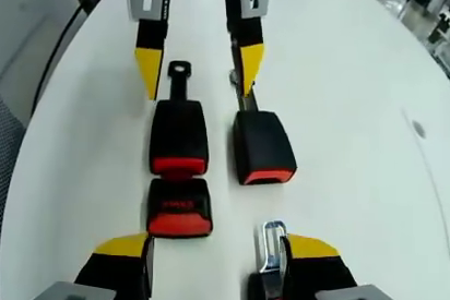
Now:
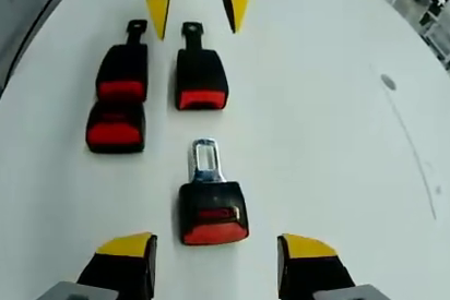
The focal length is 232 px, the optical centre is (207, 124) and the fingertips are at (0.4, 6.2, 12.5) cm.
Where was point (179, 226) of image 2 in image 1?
out of view
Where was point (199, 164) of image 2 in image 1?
[267, 246]
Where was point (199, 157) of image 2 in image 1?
[267, 243]
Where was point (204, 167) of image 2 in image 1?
[271, 253]
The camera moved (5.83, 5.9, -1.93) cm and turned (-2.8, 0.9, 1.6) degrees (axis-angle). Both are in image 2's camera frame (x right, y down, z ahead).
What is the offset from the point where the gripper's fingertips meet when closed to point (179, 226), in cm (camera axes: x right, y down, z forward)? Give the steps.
Same point in image 1: out of view, so can't triangulate
Depth by eye ~ 17.5 cm
Right of the camera ~ -2.3 cm
Down from the camera ~ 8.2 cm
From the fingertips = (right, down, depth) - fingertips = (-2.3, 8.2, 17.5) - (0.4, 6.2, 12.5) = (-2.7, 2.0, 5.0) cm
Would the fingertips close on that exact spot? no
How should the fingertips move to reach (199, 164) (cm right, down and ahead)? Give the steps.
Same point in image 1: (267, 246)
Lens distortion: too large to triangulate
Depth by eye ~ 19.9 cm
Right of the camera = (x - centre x) * depth / focal length = (199 - 207) * 19.9 / 232 = -0.7 cm
Down from the camera = (y - centre y) * depth / focal length = (164 - 124) * 19.9 / 232 = 3.4 cm
From the fingertips = (right, down, depth) - fingertips = (-0.7, 3.4, 19.9) - (0.4, 6.2, 12.5) = (-1.1, -2.8, 7.4) cm
Would the fingertips close on that exact spot? no
